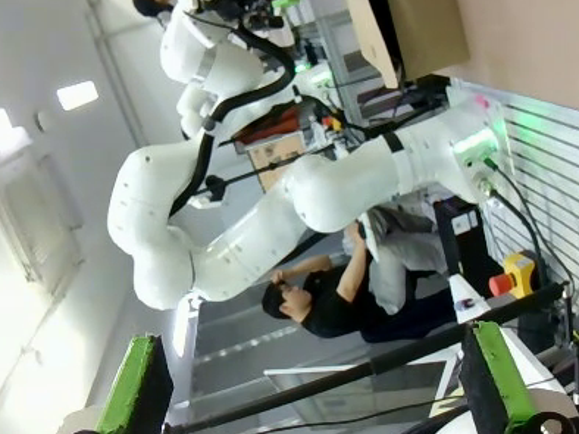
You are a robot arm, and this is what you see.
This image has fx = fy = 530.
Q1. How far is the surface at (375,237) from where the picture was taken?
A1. 285 centimetres or so.

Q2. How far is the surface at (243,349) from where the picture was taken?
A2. 428 centimetres or so.

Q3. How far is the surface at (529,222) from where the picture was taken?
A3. 92 centimetres or so.

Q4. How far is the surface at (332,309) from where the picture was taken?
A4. 291 centimetres or so.

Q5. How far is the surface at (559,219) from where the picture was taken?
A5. 80 centimetres or so.

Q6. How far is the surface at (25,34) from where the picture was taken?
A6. 353 centimetres or so.

